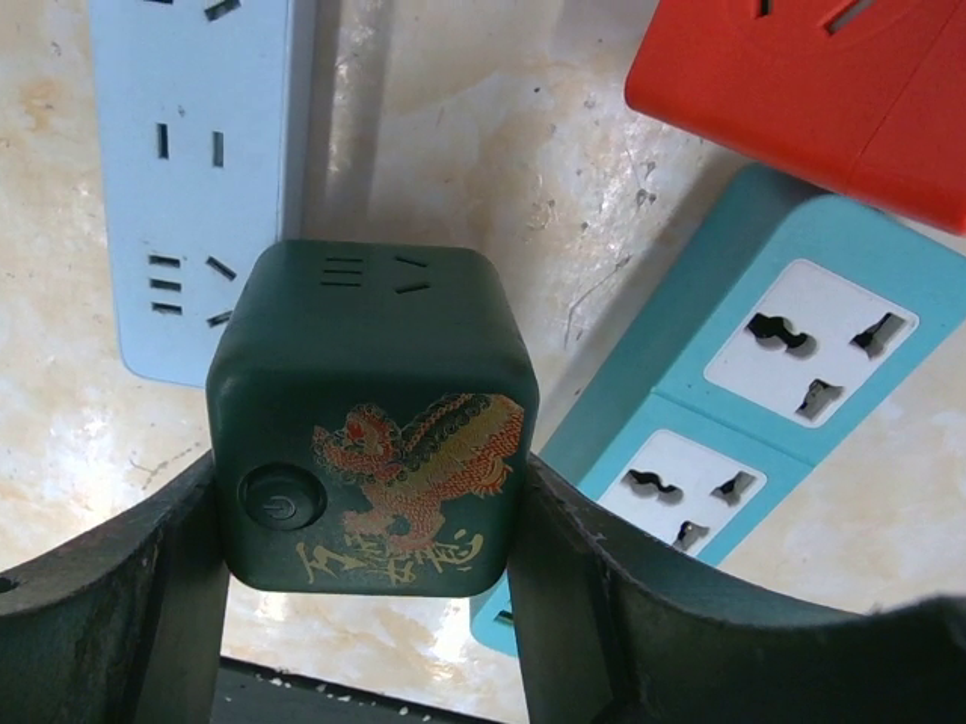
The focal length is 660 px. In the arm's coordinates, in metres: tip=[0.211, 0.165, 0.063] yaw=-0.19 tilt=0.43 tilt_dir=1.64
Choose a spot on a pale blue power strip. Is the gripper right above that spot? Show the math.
Pale blue power strip: pixel (793, 248)
Going straight down, the gripper lands at: (373, 456)
Error right in the image ≈ 0.088 m
Error up in the image ≈ 0.047 m
Image right, in the arm's axes = (cos(yaw), sin(yaw)) = (cos(-0.19), sin(-0.19)) = (0.982, -0.189)
Image up, in the arm's axes = (-sin(yaw), cos(yaw)) = (0.189, 0.982)
Move = error right × image right + error up × image up = 0.088 × (0.982, -0.189) + 0.047 × (0.189, 0.982) = (0.095, 0.030) m
New position = tip + move = (0.211, 0.165) + (0.095, 0.030) = (0.306, 0.195) m
Distance to move = √(0.095² + 0.030²) = 0.100 m
Lined up (within 0.02 m)? 0.100 ≥ 0.02, so no
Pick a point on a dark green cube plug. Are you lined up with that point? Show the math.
Dark green cube plug: pixel (375, 385)
Going straight down, the gripper lands at: (373, 456)
Error right in the image ≈ 0.005 m
Error up in the image ≈ 0.036 m
Image right, in the arm's axes = (cos(yaw), sin(yaw)) = (cos(-0.19), sin(-0.19)) = (0.982, -0.189)
Image up, in the arm's axes = (-sin(yaw), cos(yaw)) = (0.189, 0.982)
Move = error right × image right + error up × image up = 0.005 × (0.982, -0.189) + 0.036 × (0.189, 0.982) = (0.012, 0.034) m
New position = tip + move = (0.211, 0.165) + (0.012, 0.034) = (0.223, 0.199) m
Distance to move = √(0.012² + 0.034²) = 0.036 m
Lined up (within 0.02 m)? 0.036 ≥ 0.02, so no
